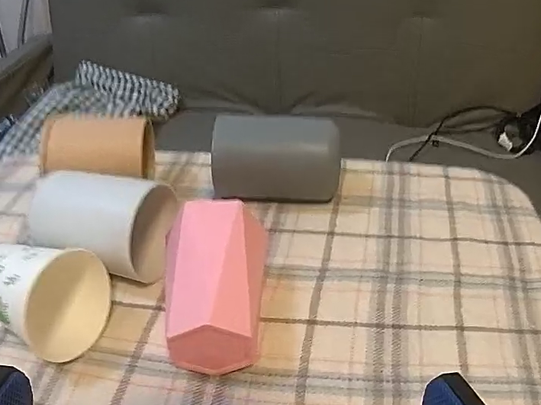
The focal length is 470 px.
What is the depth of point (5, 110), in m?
1.001
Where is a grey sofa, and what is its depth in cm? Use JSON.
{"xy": [306, 28], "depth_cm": 89.5}
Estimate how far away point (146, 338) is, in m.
0.298
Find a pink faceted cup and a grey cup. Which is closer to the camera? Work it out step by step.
Pink faceted cup: pixel (215, 284), depth ≈ 25.6 cm
Grey cup: pixel (275, 159), depth ≈ 36.5 cm
Comparison: 25.6 < 36.5
Closer: pink faceted cup
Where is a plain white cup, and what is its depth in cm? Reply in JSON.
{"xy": [99, 220], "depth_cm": 30.2}
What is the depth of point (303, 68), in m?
0.940
